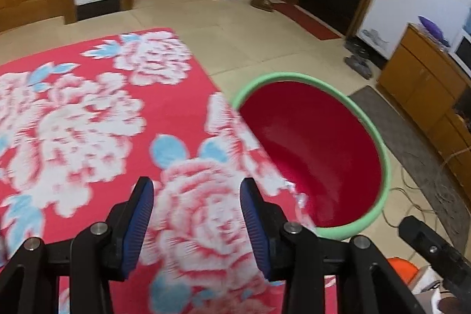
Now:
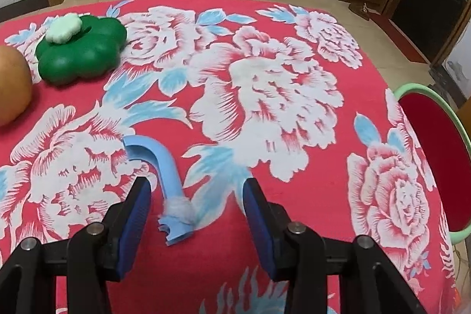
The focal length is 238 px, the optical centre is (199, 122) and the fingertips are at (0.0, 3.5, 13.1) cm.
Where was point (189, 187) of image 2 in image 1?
[4, 228]
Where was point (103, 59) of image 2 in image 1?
out of view
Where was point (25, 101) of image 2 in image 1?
out of view
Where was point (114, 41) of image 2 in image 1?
out of view
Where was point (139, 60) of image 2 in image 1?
out of view
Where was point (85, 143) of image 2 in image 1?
out of view
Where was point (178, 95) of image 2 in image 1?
[2, 157]
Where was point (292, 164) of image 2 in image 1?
[74, 202]
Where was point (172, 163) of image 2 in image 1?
out of view
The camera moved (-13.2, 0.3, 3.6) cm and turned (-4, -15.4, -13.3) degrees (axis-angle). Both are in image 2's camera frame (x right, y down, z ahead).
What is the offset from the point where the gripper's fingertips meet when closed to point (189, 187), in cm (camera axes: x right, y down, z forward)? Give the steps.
In image 1: (4, 228)
Lens distortion: too large to triangulate
Estimated depth ≈ 14.6 cm
Right of the camera = (x - centre x) * depth / focal length = (189 - 199) * 14.6 / 238 = -0.6 cm
Down from the camera = (y - centre y) * depth / focal length = (187 - 122) * 14.6 / 238 = 4.0 cm
Offset = (right, down, depth) - fingertips = (-0.6, 4.0, 14.6) - (0.0, 3.5, 13.1) = (-0.6, 0.5, 1.5) cm
Between the fingers? maybe
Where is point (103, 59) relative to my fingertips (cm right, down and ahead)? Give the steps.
In image 1: out of view, so can't triangulate
Estimated depth ≈ 18.9 cm
Right of the camera ≈ -8.3 cm
Down from the camera ≈ -5.4 cm
Offset = (right, down, depth) - fingertips = (-8.3, -5.4, 18.9) - (0.0, 3.5, 13.1) = (-8.3, -8.9, 5.8) cm
Between the fingers? no
